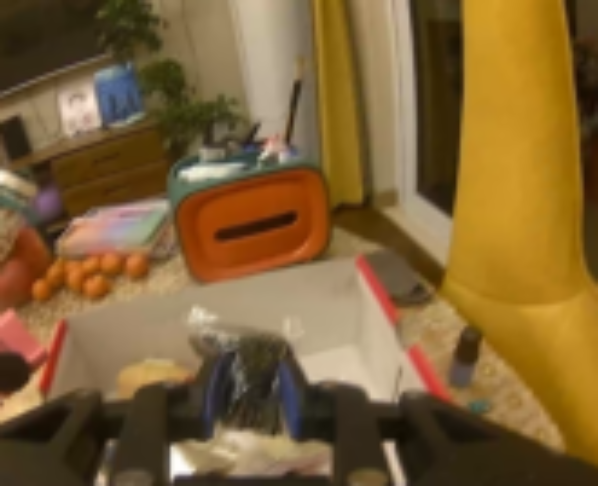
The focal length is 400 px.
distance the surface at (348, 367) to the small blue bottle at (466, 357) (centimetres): 12
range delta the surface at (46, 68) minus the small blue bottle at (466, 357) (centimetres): 115
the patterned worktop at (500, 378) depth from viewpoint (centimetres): 34
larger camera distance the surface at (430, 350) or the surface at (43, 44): surface at (43, 44)
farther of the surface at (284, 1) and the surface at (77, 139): surface at (77, 139)
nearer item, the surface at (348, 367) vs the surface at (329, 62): surface at (348, 367)
